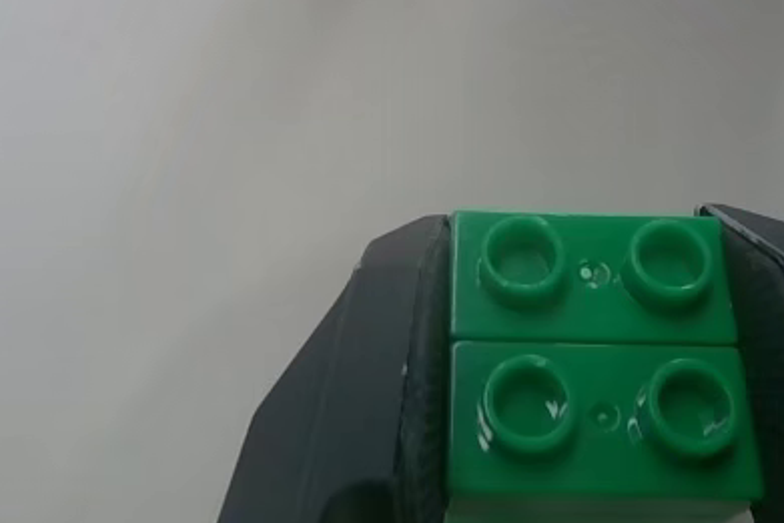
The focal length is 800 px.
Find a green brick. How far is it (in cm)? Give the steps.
Position in the image: (540, 277)
Edges: (454, 275), (727, 282)
Size in the image = √((727 − 454)² + (282 − 275)²) = 273 px
True size ≈ 3.1 cm
Distance from the camera = focal length × true size ÷ size in the image = 800 × 3.1 ÷ 273 = 9.1 cm
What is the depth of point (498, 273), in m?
0.088
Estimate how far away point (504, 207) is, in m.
0.131
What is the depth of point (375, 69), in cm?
14.5
